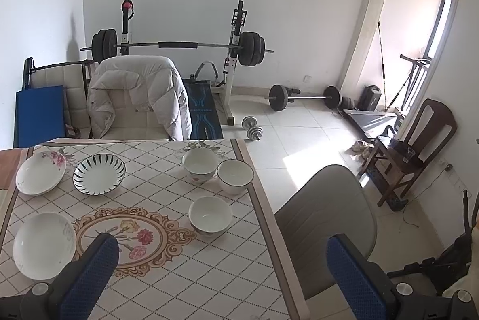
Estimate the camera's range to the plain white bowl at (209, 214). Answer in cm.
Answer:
68.2 cm
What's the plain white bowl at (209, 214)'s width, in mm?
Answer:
116 mm
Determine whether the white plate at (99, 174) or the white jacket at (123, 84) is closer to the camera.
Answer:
The white plate
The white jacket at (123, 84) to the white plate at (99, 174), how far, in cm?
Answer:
67.8 cm
